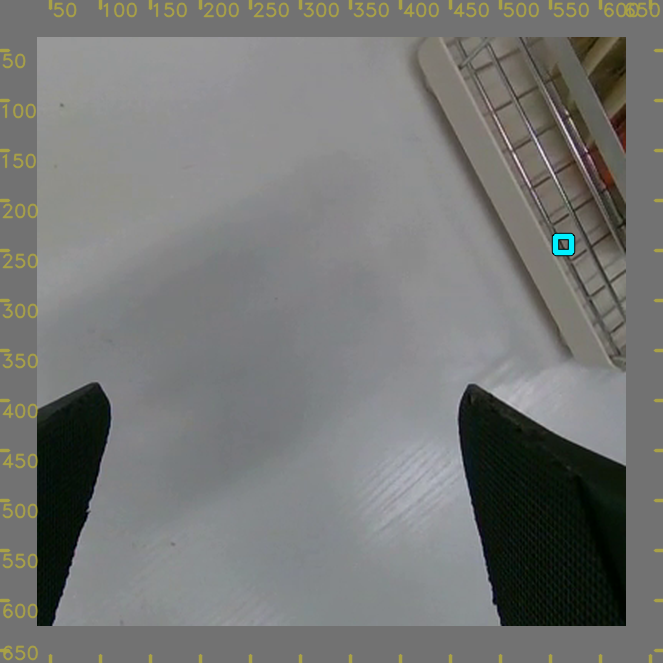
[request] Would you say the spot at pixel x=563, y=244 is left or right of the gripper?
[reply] Right.
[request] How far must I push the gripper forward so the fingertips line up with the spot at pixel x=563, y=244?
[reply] 10.3 in.
